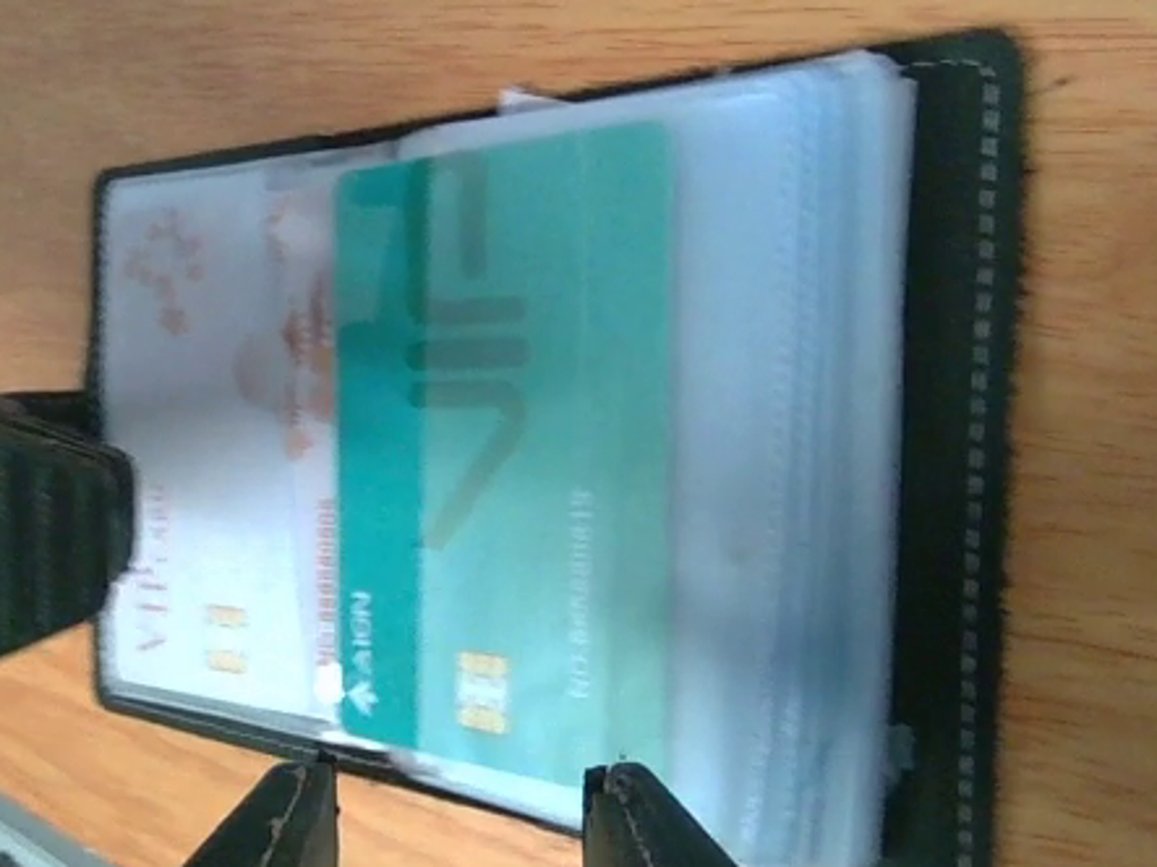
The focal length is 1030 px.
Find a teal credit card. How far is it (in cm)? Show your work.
Pixel: (502, 304)
Opposite edges: (505, 147), (505, 771)
Apparent size = 771 - 147 = 624 px
True size ≈ 8.6 cm
Depth = focal length × true size / apparent size = 1030 × 8.6 / 624 = 14.2 cm
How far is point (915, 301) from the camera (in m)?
0.116
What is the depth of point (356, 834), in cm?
17.1
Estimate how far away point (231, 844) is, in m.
0.074
